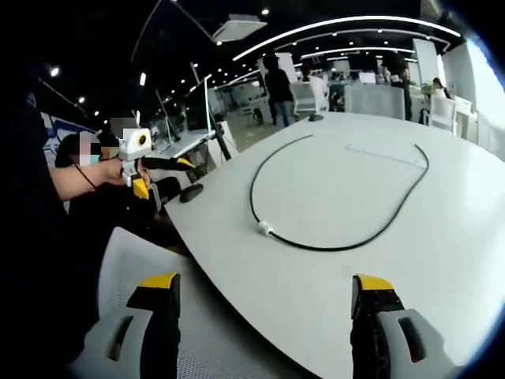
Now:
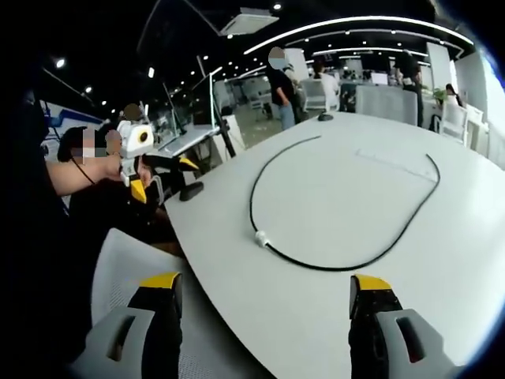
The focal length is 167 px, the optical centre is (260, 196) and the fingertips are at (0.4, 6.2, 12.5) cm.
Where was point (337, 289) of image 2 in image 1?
[337, 268]
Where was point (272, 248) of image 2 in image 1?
[275, 235]
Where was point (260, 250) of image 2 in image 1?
[264, 239]
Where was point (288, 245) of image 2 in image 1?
[289, 231]
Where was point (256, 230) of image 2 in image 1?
[258, 220]
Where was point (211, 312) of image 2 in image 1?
[221, 304]
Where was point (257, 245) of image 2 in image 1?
[261, 234]
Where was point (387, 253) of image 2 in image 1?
[380, 235]
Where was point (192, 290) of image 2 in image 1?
[200, 284]
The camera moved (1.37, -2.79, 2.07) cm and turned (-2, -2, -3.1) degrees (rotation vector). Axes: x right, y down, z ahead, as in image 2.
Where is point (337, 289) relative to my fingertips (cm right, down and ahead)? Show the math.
Match in image 1: (337, 268)
Lens distortion: too large to triangulate
Estimated depth ≈ 20.6 cm
Right of the camera ≈ 11.7 cm
Down from the camera ≈ 14.1 cm
Offset = (right, down, depth) - fingertips = (11.7, 14.1, 20.6) - (0.4, 6.2, 12.5) = (11.3, 7.9, 8.1) cm
Would the fingertips close on that exact spot? no
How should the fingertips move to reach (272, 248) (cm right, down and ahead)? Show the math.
Match in image 1: (275, 235)
Lens distortion: small
Corrected for the turn = (275, 235) rotated by (2, 2, 3.1) degrees = (279, 230)
Disparity in y = 230 - 248 = -18 px
Pixels from centre = 230 - 196 = 34 px
Depth = (focal length * move down - pixels from centre * move ahead) / disparity = (167 * (-2.79) - 34 * 2.07) / (-18) = (-465.93 - 70.38) / (-18) = -536.31 / (-18) = 29.8 cm
Right of the camera ≈ 2.3 cm
Down from the camera ≈ 9.6 cm
Offset = (right, down, depth) - fingertips = (2.3, 9.6, 29.8) - (0.4, 6.2, 12.5) = (1.9, 3.4, 17.3) cm
Would the fingertips close on that exact spot? no
